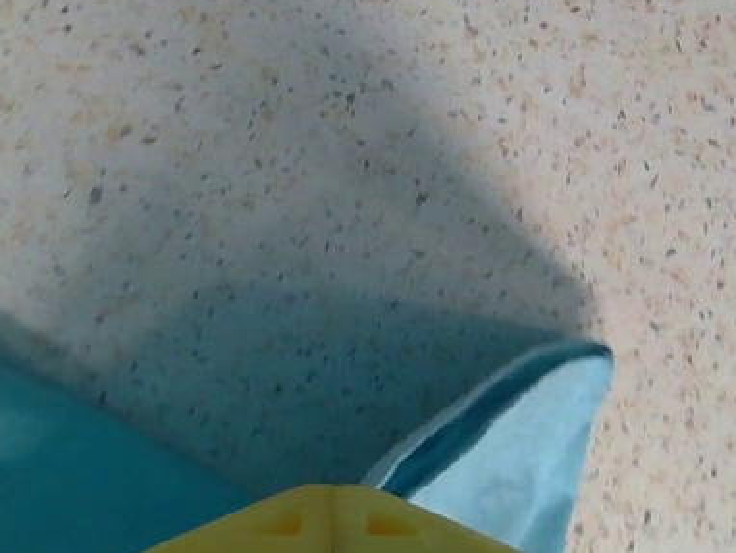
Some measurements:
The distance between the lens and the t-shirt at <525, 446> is 0.236 metres.
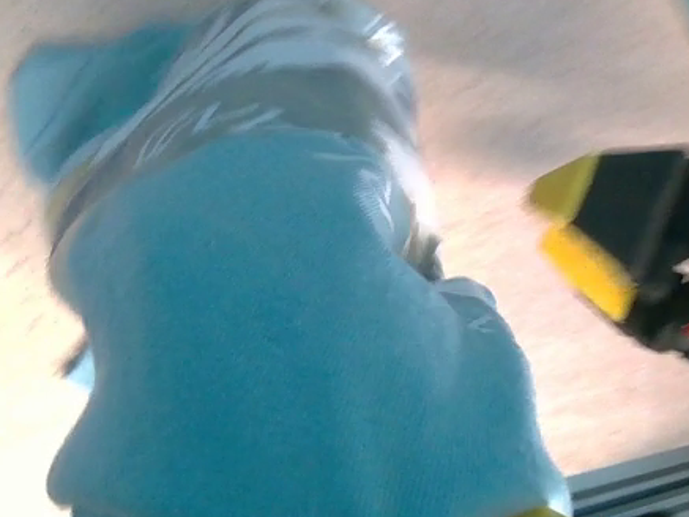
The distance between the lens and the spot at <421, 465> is 0.075 metres.
